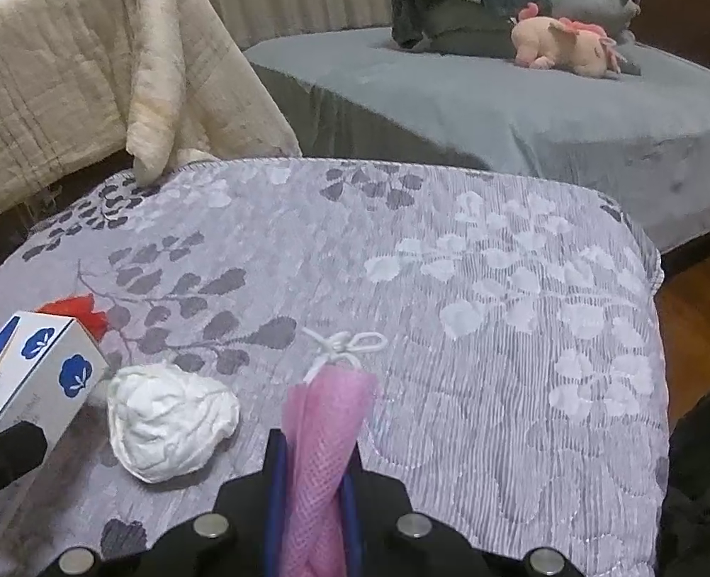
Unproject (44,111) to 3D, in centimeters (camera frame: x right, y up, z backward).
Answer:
(-36.0, 22.7, -39.3)

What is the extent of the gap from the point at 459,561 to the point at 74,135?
0.570 metres

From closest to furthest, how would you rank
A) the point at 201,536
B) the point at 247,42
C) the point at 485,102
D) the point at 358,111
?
the point at 201,536
the point at 485,102
the point at 358,111
the point at 247,42

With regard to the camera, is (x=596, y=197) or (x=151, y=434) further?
(x=596, y=197)

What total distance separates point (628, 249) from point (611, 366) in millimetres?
114

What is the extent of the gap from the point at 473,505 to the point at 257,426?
0.327 ft

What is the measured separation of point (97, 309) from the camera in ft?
0.874

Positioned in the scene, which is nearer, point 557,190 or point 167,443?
point 167,443

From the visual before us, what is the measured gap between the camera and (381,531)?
0.247 ft

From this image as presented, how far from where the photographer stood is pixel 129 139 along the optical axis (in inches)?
15.08

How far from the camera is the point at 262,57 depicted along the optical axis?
4.895 ft

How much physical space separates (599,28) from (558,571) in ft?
4.151

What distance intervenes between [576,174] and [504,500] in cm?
61.1

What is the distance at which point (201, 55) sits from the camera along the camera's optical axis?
0.465 metres

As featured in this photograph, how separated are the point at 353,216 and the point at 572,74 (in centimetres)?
97.6

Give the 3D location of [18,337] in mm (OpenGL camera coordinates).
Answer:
(-146, -17, -148)

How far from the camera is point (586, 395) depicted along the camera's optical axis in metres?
0.172

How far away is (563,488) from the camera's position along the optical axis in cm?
14.2

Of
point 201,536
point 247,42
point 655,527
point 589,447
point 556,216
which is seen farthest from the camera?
point 247,42

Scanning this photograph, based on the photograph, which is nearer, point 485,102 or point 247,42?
point 485,102

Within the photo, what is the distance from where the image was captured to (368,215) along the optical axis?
1.026 feet

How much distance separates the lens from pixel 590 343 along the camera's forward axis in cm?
19.5

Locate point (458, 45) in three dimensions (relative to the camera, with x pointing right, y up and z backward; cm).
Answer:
(34.6, 78.6, -121.4)
